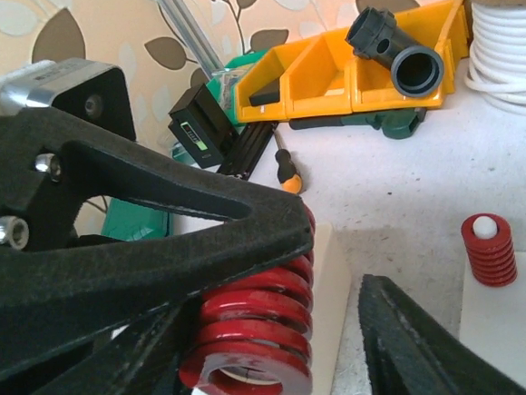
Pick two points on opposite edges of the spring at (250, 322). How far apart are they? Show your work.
Physical size ≈ 2.5 cm
Edges: (199, 322), (311, 322)
Size in pixels = 311 − 199 = 112 px
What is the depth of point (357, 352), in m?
0.285
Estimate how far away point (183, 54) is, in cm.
79.3
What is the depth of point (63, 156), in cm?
8.2
